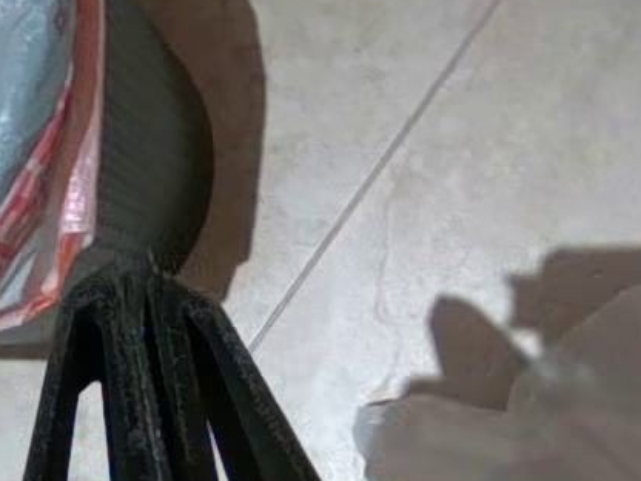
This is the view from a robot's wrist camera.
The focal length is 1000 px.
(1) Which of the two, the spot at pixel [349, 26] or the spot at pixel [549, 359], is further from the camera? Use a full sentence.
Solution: Seen from the camera, of the spot at pixel [349, 26] and the spot at pixel [549, 359] the further one is the spot at pixel [349, 26].
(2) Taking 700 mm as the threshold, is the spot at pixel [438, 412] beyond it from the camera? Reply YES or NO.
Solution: NO
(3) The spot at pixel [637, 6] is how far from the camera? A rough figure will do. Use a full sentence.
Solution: From the viewpoint of this photo, the spot at pixel [637, 6] is 537 mm away.
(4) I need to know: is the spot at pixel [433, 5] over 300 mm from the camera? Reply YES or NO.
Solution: YES
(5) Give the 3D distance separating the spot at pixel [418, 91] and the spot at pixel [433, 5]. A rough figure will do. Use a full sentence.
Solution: The spot at pixel [418, 91] and the spot at pixel [433, 5] sit about 46 mm from each other.
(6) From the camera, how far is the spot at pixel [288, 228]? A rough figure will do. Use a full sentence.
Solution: In this image, the depth of the spot at pixel [288, 228] is roughly 545 mm.
